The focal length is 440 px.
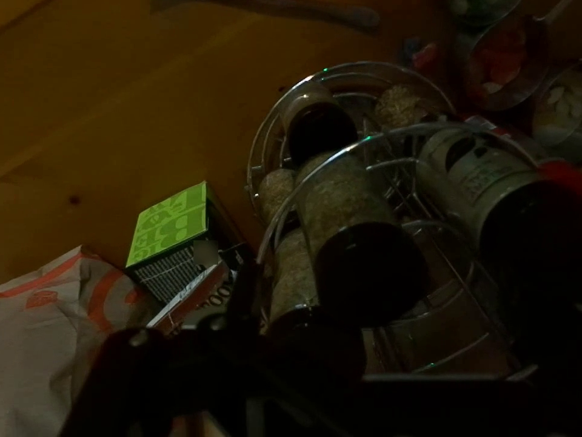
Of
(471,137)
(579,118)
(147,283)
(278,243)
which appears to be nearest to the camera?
(471,137)

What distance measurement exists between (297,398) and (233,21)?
12.40 inches

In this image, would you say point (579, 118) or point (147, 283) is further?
point (579, 118)

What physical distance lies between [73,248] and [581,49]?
0.472 meters

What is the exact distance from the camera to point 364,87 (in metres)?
0.367

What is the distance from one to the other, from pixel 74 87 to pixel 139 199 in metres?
0.107

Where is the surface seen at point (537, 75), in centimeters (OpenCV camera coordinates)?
(20.5, -11.9, 36.7)

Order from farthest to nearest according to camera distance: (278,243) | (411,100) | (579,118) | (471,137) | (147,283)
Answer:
1. (579,118)
2. (147,283)
3. (411,100)
4. (278,243)
5. (471,137)

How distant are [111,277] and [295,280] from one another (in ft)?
0.852

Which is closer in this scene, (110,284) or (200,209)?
(200,209)

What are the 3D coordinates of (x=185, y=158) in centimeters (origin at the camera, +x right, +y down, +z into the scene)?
(-9.2, -5.2, 39.1)

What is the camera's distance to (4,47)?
325mm

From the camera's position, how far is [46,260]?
42.7 centimetres

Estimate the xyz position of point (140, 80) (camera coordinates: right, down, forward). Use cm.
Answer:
(-11.7, -10.8, 35.0)

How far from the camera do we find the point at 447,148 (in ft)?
0.733

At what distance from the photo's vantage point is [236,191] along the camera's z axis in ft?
1.355

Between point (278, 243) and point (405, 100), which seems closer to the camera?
point (278, 243)

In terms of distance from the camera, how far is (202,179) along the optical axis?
403 mm

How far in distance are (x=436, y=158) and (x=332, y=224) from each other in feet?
0.265

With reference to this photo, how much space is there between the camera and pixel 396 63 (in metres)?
0.368

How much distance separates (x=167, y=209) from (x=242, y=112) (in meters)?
0.106

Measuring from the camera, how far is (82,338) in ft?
1.087

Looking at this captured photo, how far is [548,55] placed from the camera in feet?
1.170
